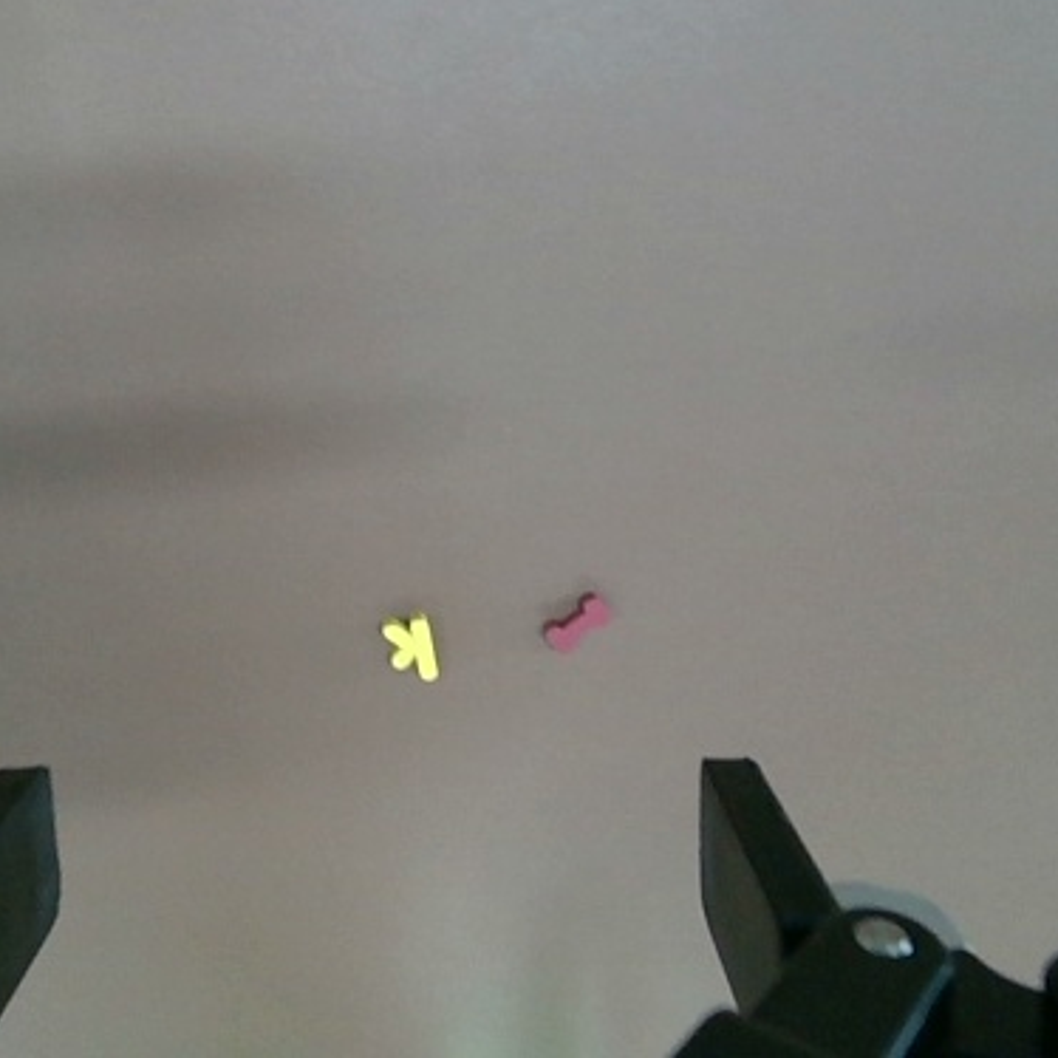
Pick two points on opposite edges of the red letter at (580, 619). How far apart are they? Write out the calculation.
Physical size ~ 3.5 cm
Edge pixels: (550, 643), (606, 600)
Apparent size = sqrt((606 - 550)**2 + (643 - 600)**2) = 71 px
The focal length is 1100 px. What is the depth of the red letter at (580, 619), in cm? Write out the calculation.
Distance from the camera = focal length * physical size / apparent size = 1100 * 3.5 / 71 = 54.2 cm
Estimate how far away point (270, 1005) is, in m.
0.588
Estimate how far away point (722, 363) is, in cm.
51.1
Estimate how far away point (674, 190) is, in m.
0.486
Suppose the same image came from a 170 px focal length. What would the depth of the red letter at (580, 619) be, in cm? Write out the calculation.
Distance from the camera = focal length * physical size / apparent size = 170 * 3.5 / 71 = 8.4 cm
